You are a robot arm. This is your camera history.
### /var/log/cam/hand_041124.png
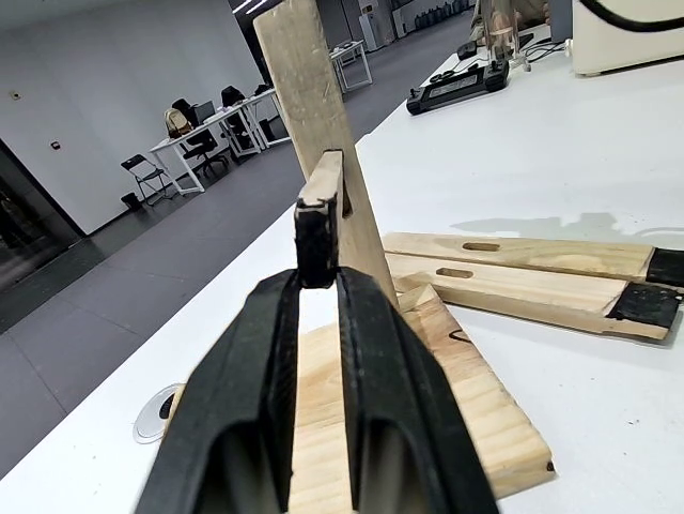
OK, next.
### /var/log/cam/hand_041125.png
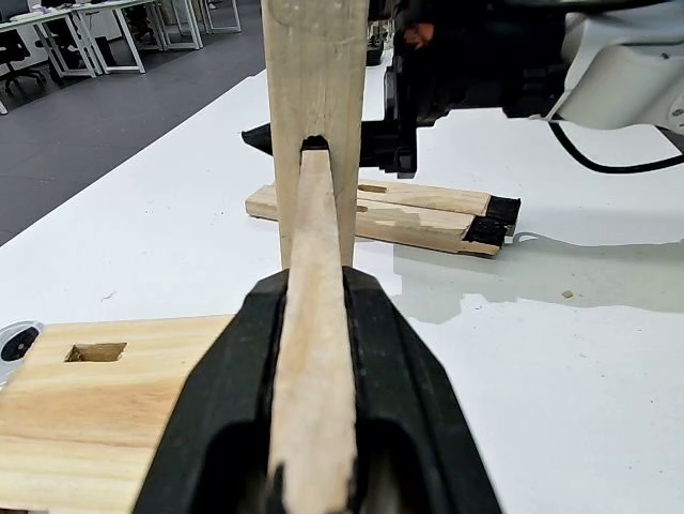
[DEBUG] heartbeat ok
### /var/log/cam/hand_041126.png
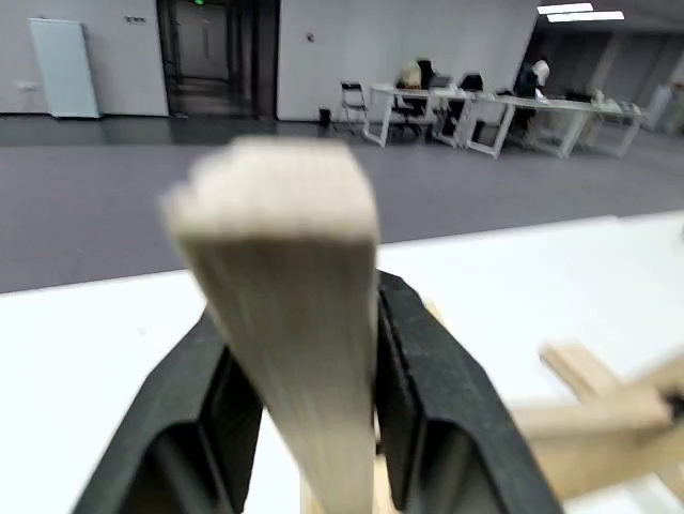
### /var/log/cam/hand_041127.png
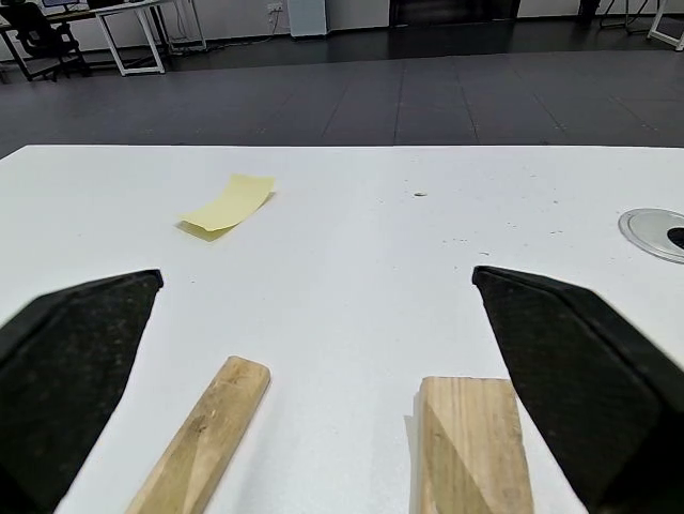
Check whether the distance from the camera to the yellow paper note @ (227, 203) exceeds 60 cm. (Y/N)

N

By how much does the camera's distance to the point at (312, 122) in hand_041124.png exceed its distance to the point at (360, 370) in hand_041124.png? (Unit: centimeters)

11.2

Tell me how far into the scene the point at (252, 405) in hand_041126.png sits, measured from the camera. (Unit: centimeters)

7.0

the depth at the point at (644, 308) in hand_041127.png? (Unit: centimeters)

18.1

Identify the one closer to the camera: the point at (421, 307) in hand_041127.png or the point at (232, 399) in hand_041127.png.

point at (232, 399) in hand_041127.png

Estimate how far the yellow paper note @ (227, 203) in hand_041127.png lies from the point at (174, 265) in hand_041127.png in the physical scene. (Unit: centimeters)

8.2

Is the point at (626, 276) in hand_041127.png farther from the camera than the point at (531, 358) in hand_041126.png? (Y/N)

N

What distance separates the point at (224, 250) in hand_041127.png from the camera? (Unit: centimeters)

25.1

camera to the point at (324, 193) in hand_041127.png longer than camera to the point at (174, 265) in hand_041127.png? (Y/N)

Y

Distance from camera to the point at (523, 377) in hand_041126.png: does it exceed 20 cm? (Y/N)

Y

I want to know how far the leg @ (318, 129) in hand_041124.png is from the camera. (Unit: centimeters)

17.3

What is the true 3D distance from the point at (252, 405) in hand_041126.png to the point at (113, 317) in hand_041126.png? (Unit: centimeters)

27.9

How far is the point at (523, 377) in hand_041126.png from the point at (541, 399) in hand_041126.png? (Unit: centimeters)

2.1

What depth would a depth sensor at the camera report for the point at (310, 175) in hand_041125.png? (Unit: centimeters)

11.6

